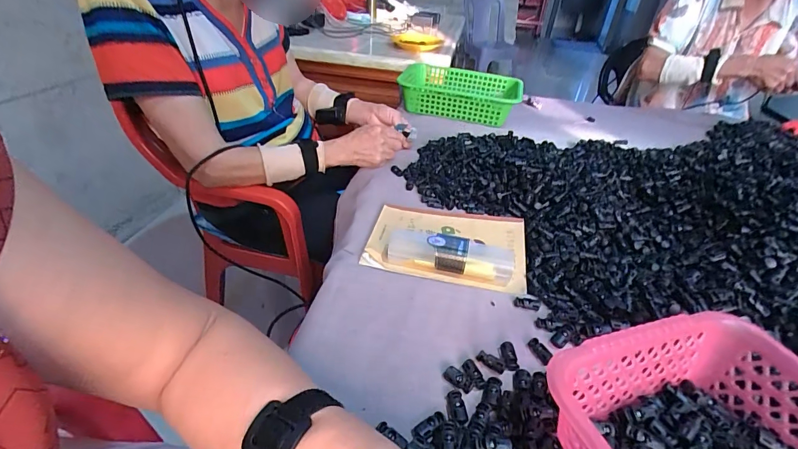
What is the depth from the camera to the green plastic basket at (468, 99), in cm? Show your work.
Edges: (397, 80), (522, 100)
Physical size parallel to the image plane ≈ 32.5 cm
Apparent size = √((522 - 397)² + (100 - 80)²) = 127 px
Focal length ≈ 390 px
Depth = focal length · physical size / apparent size = 390 · 32.5 / 127 = 99.8 cm
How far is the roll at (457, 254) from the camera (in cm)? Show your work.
Edges: (388, 242), (514, 268)
Physical size parallel to the image plane ≈ 16.2 cm
Apparent size = √((514 - 388)² + (268 - 242)²) = 129 px
Depth = focal length · physical size / apparent size = 390 · 16.2 / 129 = 49.0 cm
